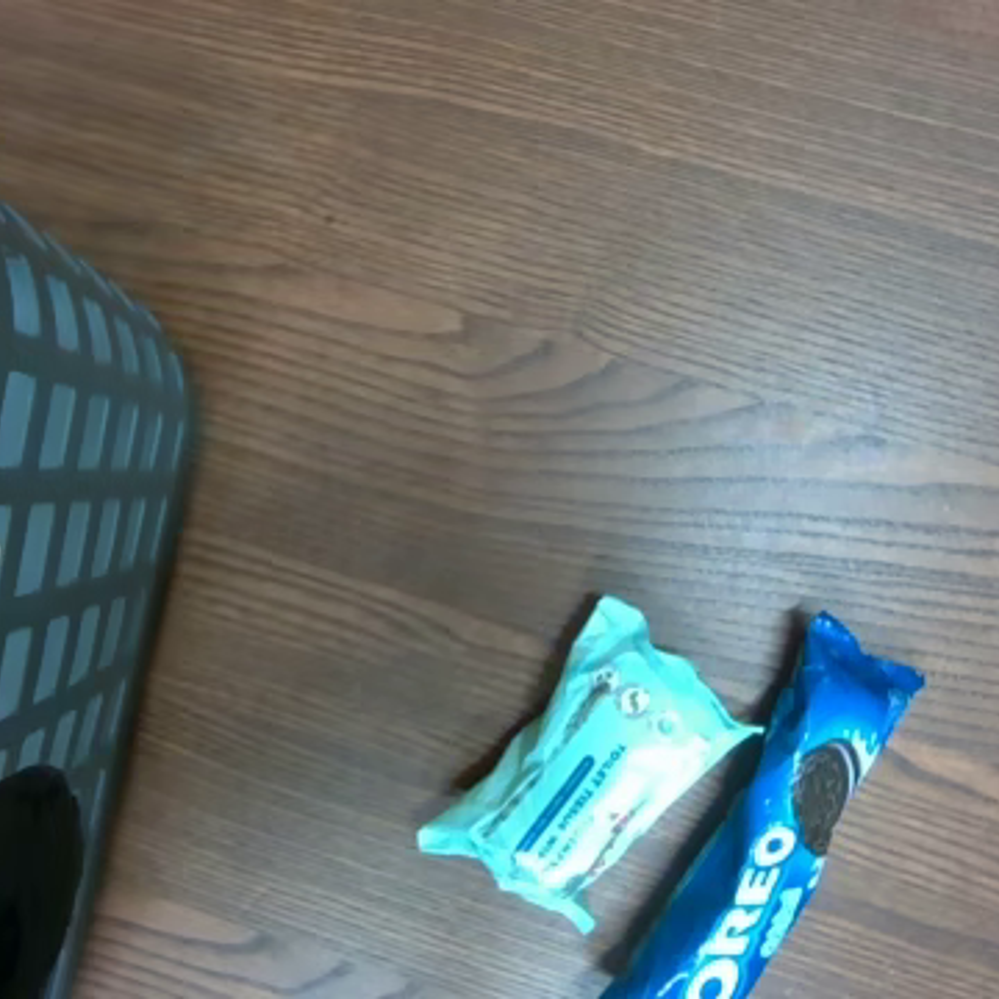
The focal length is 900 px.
The forward offset of the teal packet from the gripper's fingertips along the tool axis is 21 cm.
Seen from the wrist camera, the teal packet is offset from the fingertips by 4 cm to the right.
